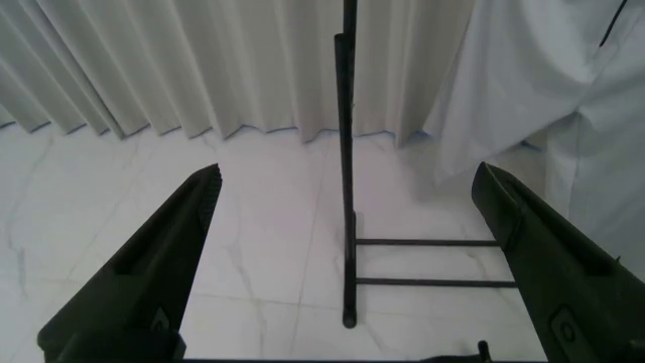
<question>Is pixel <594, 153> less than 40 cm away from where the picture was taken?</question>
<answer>No</answer>
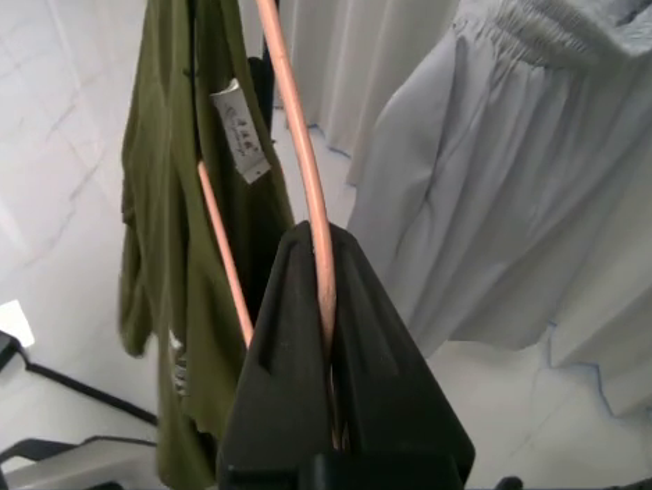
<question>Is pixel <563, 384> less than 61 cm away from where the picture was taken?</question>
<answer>No</answer>
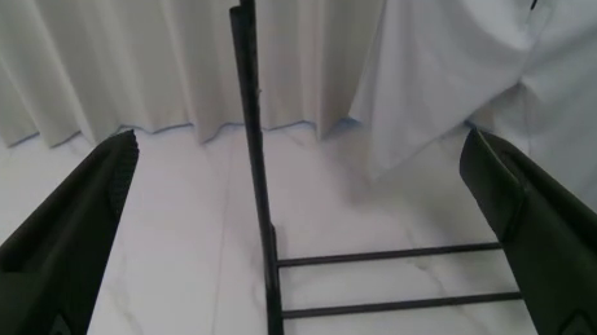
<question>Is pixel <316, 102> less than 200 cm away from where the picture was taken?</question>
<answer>Yes</answer>
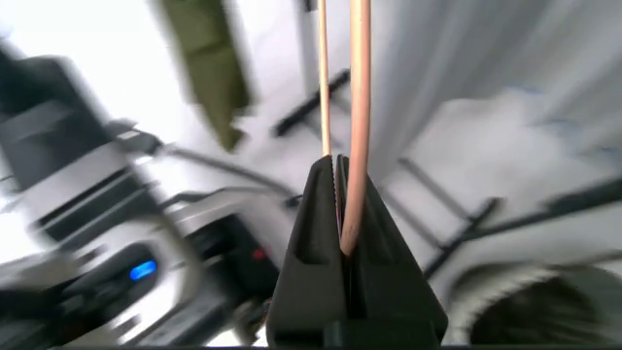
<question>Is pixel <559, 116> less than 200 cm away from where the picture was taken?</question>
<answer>Yes</answer>
